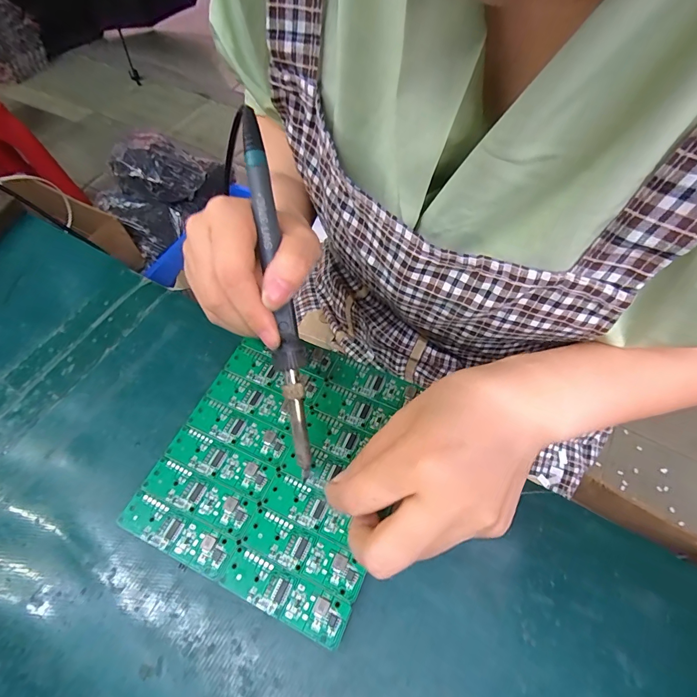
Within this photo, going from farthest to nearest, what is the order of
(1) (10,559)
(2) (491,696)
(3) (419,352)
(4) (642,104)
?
(3) (419,352) → (1) (10,559) → (2) (491,696) → (4) (642,104)

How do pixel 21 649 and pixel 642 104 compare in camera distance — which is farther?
pixel 21 649

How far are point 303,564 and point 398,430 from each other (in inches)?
3.55

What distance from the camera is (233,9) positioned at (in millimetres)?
279

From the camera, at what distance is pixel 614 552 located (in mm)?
214

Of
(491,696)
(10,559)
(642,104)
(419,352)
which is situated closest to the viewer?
(642,104)

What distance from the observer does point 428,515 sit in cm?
15.5

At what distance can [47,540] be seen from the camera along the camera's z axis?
0.709 feet

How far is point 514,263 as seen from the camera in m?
0.184

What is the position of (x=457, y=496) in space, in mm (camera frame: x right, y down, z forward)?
(45, 61, 155)

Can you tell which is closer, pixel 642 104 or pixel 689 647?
pixel 642 104

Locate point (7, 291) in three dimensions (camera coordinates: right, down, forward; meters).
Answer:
(-0.277, -0.046, 0.307)

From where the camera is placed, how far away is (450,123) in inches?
6.57

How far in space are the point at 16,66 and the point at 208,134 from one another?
3.565 feet

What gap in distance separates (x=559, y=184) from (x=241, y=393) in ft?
0.687

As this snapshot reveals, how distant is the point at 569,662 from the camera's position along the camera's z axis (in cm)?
18.9

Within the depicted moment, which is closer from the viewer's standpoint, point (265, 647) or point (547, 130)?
point (547, 130)

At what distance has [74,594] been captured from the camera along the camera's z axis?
0.203m

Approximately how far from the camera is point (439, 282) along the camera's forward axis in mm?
209

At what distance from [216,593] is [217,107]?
6.813 ft

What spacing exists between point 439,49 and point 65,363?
29.9 centimetres

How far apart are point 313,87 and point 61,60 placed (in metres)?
2.598

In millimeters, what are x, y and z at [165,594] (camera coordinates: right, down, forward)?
(-99, 134, 204)
